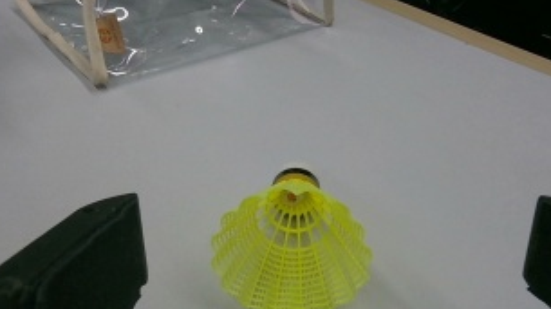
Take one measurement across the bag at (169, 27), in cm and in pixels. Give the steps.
True size ≈ 27.2 cm
Endpoints: (33, 27), (318, 27)
Apparent size = 318 - 33 = 285 px
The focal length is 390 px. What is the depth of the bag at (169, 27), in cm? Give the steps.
Distance = focal length · true size / apparent size = 390 · 27.2 / 285 = 37.2 cm
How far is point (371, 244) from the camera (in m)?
0.207
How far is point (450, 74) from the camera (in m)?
0.355
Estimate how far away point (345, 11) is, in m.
0.454
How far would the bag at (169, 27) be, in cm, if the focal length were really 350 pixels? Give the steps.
Distance = focal length · true size / apparent size = 350 · 27.2 / 285 = 33.4 cm
